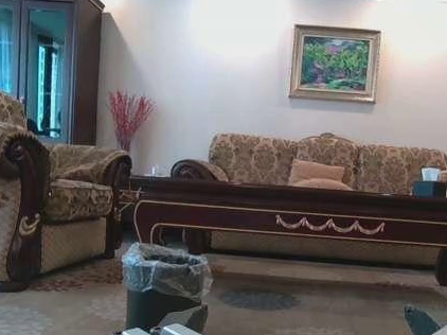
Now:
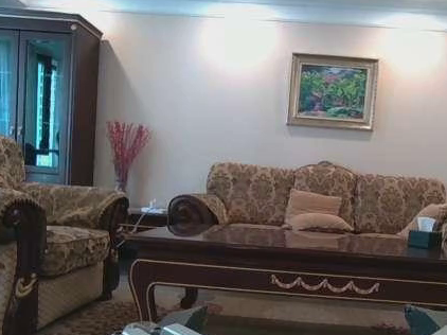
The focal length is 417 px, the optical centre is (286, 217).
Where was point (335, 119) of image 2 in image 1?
[337, 91]
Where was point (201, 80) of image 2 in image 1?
[203, 52]
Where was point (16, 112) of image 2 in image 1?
[18, 83]
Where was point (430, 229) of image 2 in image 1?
[435, 178]
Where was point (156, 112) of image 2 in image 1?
[158, 85]
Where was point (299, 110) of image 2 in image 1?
[301, 82]
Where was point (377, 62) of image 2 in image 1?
[380, 33]
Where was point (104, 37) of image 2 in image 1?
[106, 10]
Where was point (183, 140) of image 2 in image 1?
[185, 113]
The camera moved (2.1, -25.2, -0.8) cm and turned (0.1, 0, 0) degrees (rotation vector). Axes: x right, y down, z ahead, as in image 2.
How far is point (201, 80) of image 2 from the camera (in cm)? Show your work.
Match in image 1: (203, 52)
Lens distortion: small
Without the rotation = (203, 52) rotated by (-0.1, 0, 0) degrees = (203, 53)
Shift in y = 53 - 80 = -27 px
Pixels from centre = 53 - 217 = -164 px
Depth = (focal length · move down - pixels from centre · move ahead) / shift = (417 · (-25.2) - (-164) · (-0.8)) / (-27) = (-10508.4 - 131.2) / (-27) = -10639.6 / (-27) = 394.1 cm
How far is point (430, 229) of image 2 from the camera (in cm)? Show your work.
Match in image 1: (435, 178)
Lens distortion: small
Without the rotation = (435, 178) rotated by (-0.1, 0, 0) degrees = (435, 179)
Shift in y = 179 - 229 = -50 px
Pixels from centre = 179 - 217 = -38 px
Depth = (focal length · move down - pixels from centre · move ahead) / shift = (417 · (-25.2) - (-38) · (-0.8)) / (-50) = (-10508.4 - 30.4) / (-50) = -10538.8 / (-50) = 210.8 cm
